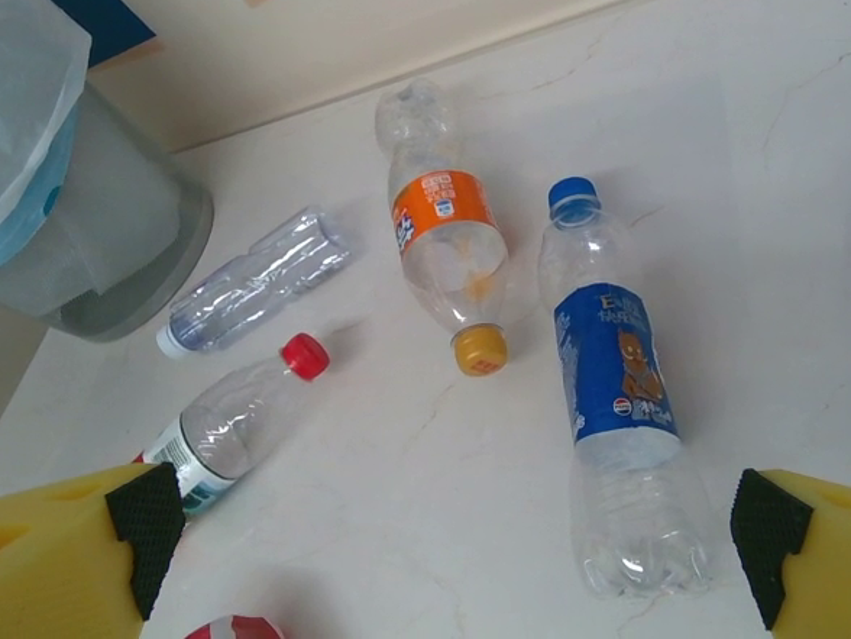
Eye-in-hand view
Q: What's the left-right and up-down distance between where the gripper is pointing and the blue-capped bottle at 640,507?
A: Along its own axes, the gripper should go toward the blue-capped bottle at 640,507 by 7.7 centimetres to the right and 11.2 centimetres down.
Q: How much left-right adjustment before the fingers are lined up with the orange-label bottle at 440,197?
A: I need to move sideways to line up with the orange-label bottle at 440,197, and the move is 0.9 centimetres to the left.
Q: what is distance of the orange-label bottle at 440,197 to the camera
A: The estimated depth of the orange-label bottle at 440,197 from the camera is 36.5 centimetres.
Q: Measured only along the gripper's pointing direction, how far away from the fingertips is the blue-capped bottle at 640,507?
A: For the fingertips to be even with the blue-capped bottle at 640,507, the arm must advance 10.0 centimetres.
